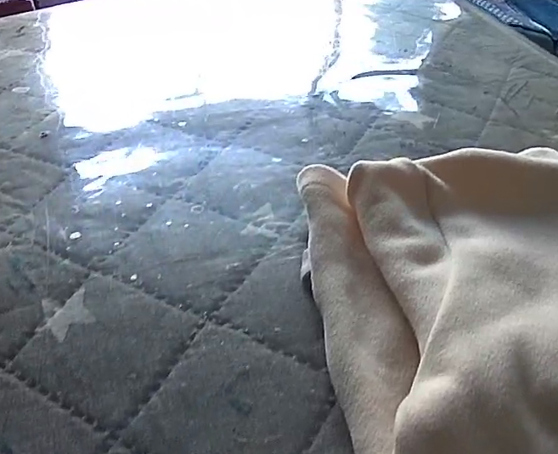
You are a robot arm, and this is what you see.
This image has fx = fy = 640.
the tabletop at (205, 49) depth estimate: 40 cm
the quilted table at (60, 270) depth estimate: 23 cm
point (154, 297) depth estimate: 22 cm
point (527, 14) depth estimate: 164 cm
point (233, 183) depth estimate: 27 cm
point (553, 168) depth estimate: 24 cm
